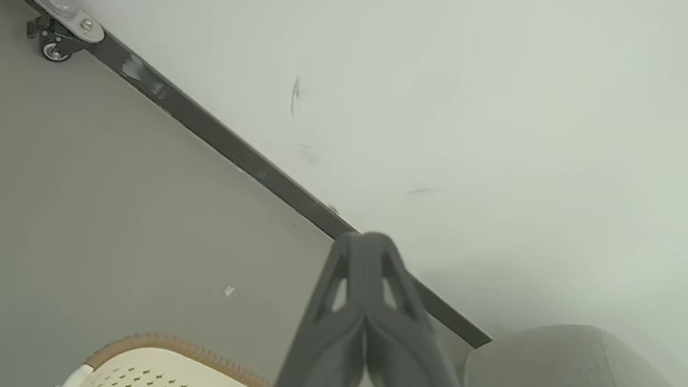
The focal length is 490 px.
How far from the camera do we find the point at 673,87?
0.627 metres

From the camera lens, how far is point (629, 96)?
64.7 centimetres

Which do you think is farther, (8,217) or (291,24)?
(291,24)

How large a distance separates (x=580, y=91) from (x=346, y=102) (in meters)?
0.335

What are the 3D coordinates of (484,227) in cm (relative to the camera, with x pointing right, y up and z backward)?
(24.6, -5.9, -83.2)

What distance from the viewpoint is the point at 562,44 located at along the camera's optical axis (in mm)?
621

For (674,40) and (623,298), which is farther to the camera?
(623,298)

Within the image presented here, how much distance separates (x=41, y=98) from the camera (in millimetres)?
625

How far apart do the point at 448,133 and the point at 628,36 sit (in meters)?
0.273

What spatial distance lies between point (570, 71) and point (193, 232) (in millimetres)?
565

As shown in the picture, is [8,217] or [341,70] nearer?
[8,217]

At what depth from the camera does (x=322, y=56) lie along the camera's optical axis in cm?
68.6

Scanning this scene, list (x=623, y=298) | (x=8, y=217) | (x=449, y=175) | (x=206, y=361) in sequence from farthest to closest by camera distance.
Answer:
(x=623, y=298), (x=449, y=175), (x=8, y=217), (x=206, y=361)

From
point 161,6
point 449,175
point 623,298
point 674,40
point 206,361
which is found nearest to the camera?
point 206,361

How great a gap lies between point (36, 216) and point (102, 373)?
24.0 centimetres

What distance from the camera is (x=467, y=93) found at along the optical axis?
0.686m

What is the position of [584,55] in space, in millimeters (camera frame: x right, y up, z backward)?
(324, 186, -625)

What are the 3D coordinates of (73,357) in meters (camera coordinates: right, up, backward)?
(-0.266, -0.162, -0.490)

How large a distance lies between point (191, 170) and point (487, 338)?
684mm

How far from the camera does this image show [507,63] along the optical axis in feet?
2.130

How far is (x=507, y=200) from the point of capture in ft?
2.589

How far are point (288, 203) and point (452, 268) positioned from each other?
1.077 ft

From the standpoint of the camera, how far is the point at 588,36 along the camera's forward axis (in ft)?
2.000
